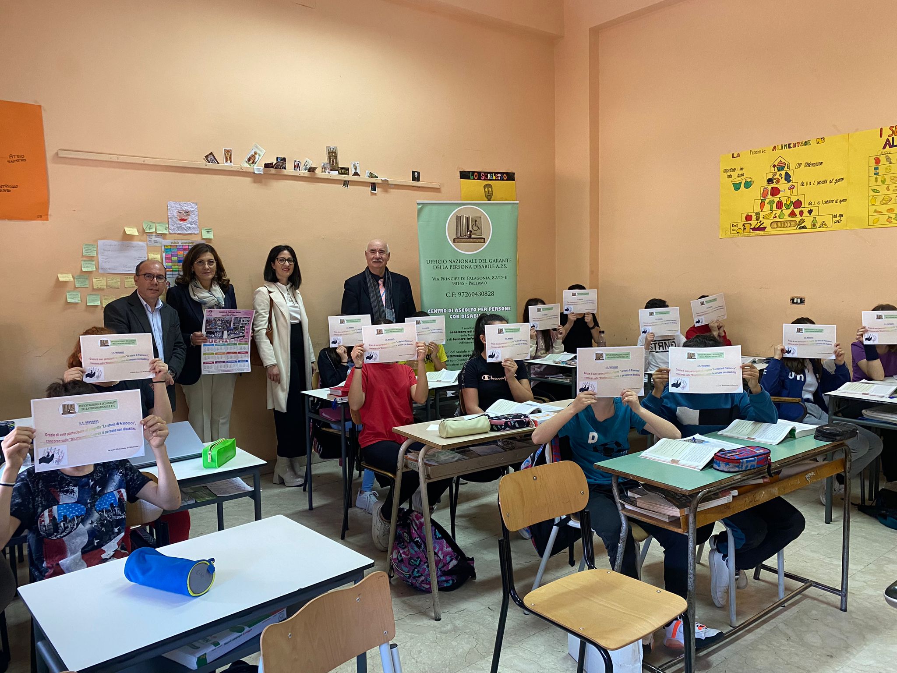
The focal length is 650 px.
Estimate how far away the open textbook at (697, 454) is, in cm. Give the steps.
Opposite edges: (640, 456), (742, 445)
Real size ≈ 39.2 cm
Size in the image = √((742 - 640)² + (456 - 445)²) = 103 px
Distance from the camera = focal length · real size / size in the image = 650 · 39.2 / 103 = 247.4 cm
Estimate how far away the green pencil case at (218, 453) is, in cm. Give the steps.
Opposite edges: (201, 453), (235, 453)
Real size ≈ 13.9 cm
Size in the image = 235 - 201 = 34 px
Distance from the camera = focal length · real size / size in the image = 650 · 13.9 / 34 = 265.7 cm
